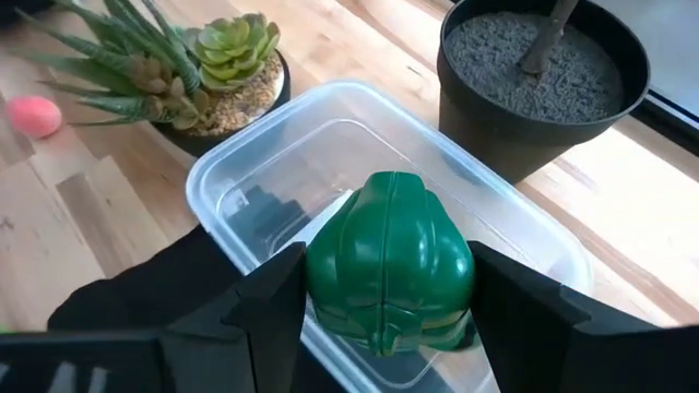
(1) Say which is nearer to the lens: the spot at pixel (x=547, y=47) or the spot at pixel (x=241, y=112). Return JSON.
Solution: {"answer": "spot at pixel (x=547, y=47)"}
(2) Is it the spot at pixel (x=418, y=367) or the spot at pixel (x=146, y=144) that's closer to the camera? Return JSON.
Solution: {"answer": "spot at pixel (x=418, y=367)"}
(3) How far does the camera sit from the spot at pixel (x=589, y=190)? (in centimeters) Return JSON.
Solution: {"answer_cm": 27.8}
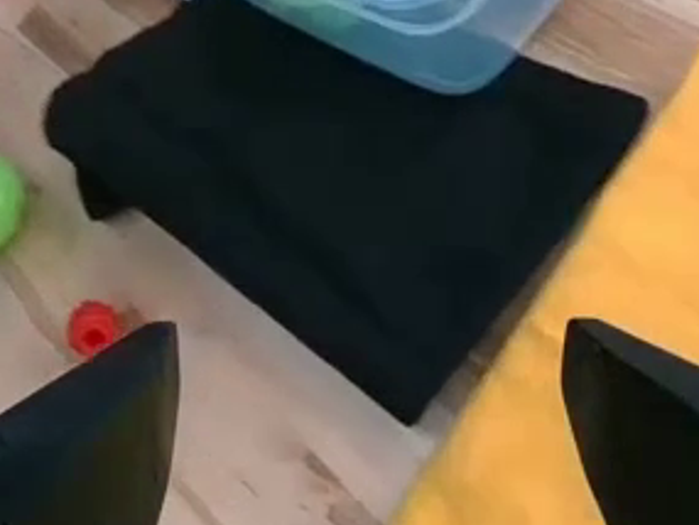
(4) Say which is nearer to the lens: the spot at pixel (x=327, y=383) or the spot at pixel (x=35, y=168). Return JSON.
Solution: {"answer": "spot at pixel (x=327, y=383)"}
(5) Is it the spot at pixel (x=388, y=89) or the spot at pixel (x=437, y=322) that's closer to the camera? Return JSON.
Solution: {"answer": "spot at pixel (x=437, y=322)"}
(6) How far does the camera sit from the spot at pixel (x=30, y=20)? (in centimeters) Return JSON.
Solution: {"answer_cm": 45.5}
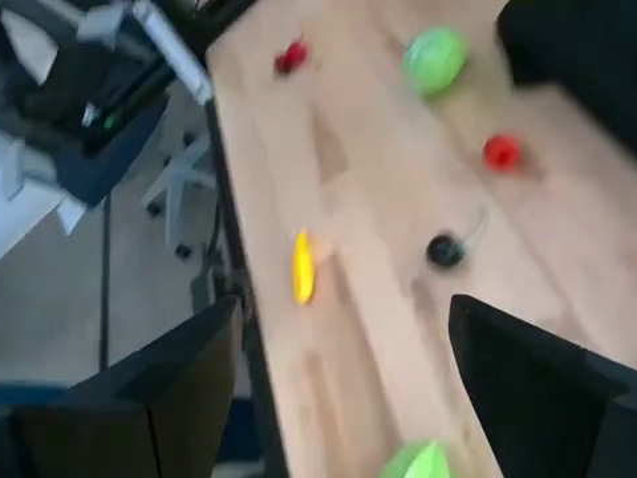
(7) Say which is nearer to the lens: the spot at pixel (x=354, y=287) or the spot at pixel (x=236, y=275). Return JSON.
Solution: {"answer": "spot at pixel (x=354, y=287)"}
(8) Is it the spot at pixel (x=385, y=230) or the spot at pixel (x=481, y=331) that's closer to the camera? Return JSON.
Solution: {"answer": "spot at pixel (x=481, y=331)"}
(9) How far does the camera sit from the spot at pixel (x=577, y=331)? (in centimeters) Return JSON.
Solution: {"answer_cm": 25.5}
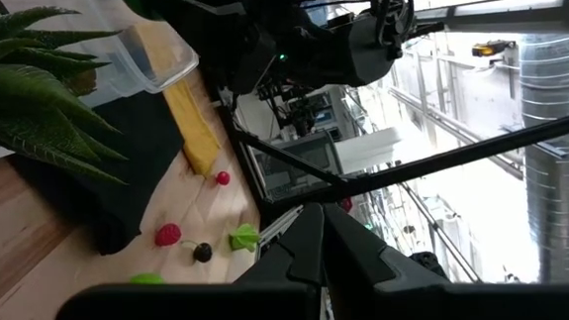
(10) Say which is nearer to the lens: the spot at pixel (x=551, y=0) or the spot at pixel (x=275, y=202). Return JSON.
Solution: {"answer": "spot at pixel (x=275, y=202)"}
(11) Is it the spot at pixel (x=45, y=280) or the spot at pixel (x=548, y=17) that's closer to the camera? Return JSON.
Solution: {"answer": "spot at pixel (x=45, y=280)"}
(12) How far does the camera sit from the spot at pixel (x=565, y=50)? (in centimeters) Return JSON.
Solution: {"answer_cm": 236.0}
